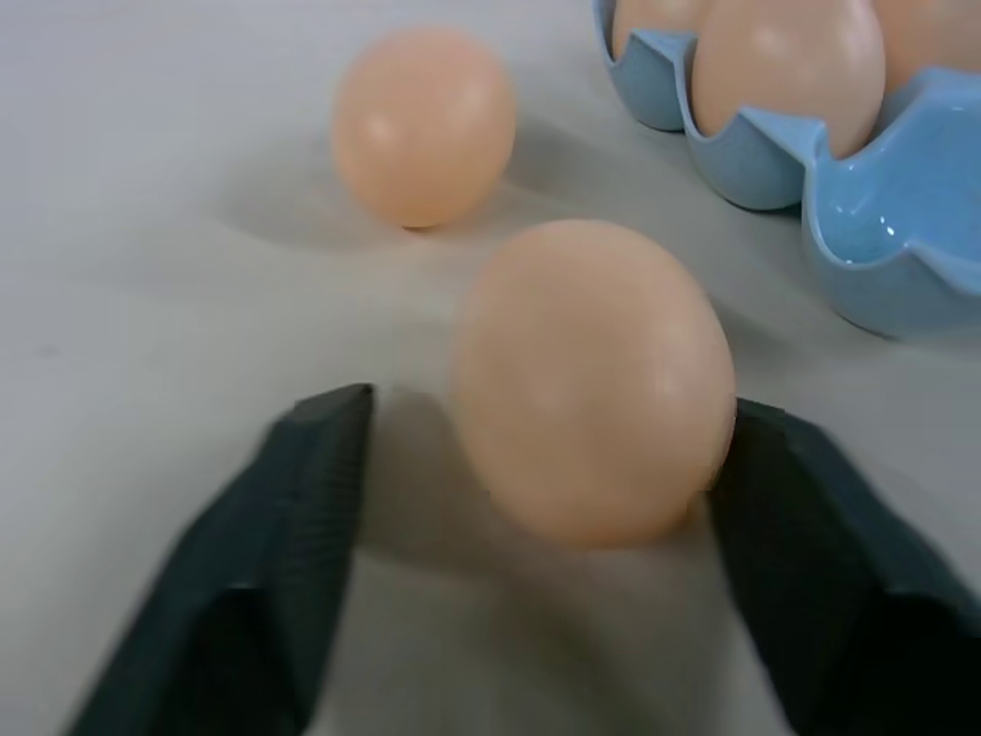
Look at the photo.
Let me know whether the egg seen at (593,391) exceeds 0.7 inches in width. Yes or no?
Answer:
yes
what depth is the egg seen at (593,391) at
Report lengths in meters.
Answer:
0.075
